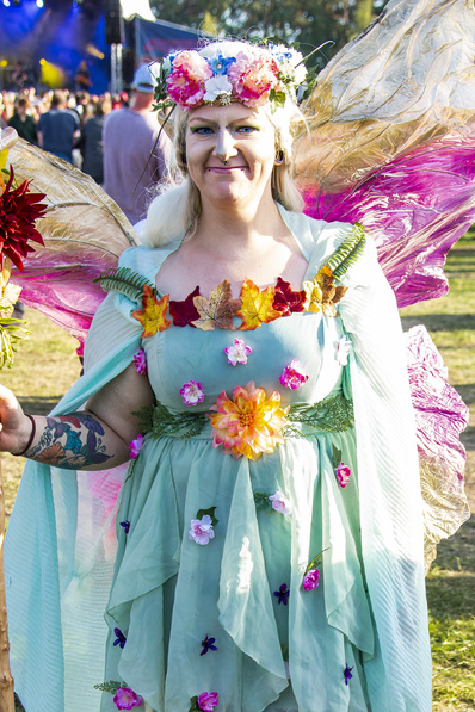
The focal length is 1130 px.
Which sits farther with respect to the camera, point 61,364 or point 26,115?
point 26,115

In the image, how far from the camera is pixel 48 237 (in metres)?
2.52

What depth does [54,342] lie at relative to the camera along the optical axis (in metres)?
9.81

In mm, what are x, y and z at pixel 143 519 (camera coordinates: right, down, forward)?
(-186, 325, 2244)

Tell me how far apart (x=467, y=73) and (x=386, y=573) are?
1204mm

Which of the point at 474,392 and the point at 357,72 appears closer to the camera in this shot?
the point at 357,72

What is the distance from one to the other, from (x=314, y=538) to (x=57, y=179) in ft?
3.29

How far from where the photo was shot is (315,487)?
223 cm

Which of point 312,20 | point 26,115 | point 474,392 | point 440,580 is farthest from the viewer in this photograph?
point 312,20

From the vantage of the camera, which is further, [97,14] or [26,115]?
[97,14]

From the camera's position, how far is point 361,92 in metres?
2.66

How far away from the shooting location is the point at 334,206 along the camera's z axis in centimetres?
272

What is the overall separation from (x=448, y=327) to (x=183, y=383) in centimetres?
823

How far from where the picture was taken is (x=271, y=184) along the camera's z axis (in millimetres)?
2481

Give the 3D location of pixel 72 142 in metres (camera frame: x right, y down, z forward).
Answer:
(-1.84, -2.37, 12.91)

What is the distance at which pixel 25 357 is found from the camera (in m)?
9.15

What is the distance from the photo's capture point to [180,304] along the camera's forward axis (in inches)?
89.8

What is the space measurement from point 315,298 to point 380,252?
19.5 inches

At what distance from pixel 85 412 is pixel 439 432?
882 millimetres

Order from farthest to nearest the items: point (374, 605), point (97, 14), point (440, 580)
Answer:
point (97, 14) → point (440, 580) → point (374, 605)

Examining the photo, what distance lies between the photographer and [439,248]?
2.85 m

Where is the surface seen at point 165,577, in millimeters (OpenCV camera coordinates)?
(-143, 440, 2228)

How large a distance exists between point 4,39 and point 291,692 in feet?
68.8
